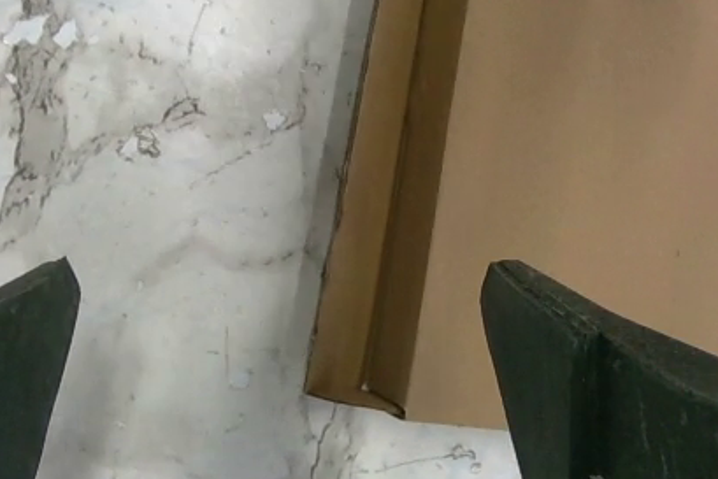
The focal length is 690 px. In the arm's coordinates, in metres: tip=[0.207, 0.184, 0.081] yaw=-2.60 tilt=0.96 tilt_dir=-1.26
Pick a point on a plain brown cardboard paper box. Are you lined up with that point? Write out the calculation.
Plain brown cardboard paper box: pixel (569, 106)
Spot straight below the gripper: (212, 257)
Gap right in the image ≈ 0.107 m
Gap up in the image ≈ 0.048 m
Image right, in the arm's axes = (cos(yaw), sin(yaw)) = (cos(-2.60), sin(-2.60)) = (-0.857, -0.516)
Image up, in the arm's axes = (-sin(yaw), cos(yaw)) = (0.516, -0.857)
Move = gap right · image right + gap up · image up = 0.107 · (-0.857, -0.516) + 0.048 · (0.516, -0.857) = (-0.067, -0.096) m
Target = tip + move = (0.207, 0.184) + (-0.067, -0.096) = (0.140, 0.088) m
Distance to move = √((-0.067)² + (-0.096)²) = 0.117 m
Lined up (within 0.02 m)? 0.117 ≥ 0.02, so no
